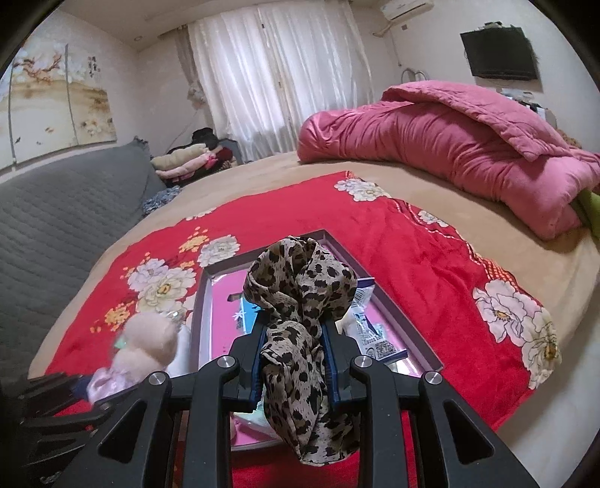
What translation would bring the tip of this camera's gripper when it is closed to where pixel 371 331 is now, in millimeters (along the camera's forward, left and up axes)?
(46, -61, -24)

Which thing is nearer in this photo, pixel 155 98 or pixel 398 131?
pixel 398 131

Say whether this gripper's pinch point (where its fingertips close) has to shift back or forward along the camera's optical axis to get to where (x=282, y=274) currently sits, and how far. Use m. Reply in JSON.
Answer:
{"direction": "back", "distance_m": 0.019}

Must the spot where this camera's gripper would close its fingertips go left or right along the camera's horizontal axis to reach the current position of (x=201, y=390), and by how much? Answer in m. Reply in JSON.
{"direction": "left", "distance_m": 0.031}

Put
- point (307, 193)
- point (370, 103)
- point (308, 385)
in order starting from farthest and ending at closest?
point (370, 103) → point (307, 193) → point (308, 385)

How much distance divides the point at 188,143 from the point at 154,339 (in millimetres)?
2956

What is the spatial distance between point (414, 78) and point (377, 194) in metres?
3.173

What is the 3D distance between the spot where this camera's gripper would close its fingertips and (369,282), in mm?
115

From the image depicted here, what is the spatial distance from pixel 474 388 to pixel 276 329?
0.663ft

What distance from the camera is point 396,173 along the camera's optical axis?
700 mm

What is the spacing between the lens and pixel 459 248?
1.009 feet

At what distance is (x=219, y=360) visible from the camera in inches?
3.03

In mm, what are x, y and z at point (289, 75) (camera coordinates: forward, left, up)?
(2182, 81, 2207)

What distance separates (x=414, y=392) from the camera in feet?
0.203

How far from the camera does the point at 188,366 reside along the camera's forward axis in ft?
0.685

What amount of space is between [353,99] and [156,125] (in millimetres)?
2573

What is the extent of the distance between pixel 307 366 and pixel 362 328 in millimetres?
109

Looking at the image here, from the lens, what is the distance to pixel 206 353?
0.253 metres

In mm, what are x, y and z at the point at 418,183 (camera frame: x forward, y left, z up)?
(593, -363, 219)

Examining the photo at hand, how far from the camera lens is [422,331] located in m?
0.212

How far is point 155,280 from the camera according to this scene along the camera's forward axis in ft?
1.547

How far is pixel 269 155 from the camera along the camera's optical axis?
2691 millimetres

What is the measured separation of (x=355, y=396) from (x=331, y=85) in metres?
3.220

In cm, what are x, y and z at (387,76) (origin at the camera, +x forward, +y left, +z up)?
(235.1, -129.8, 257.6)

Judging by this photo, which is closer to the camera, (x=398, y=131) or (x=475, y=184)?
(x=475, y=184)

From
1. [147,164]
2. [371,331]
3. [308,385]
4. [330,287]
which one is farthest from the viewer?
[147,164]

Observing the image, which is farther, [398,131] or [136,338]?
[398,131]
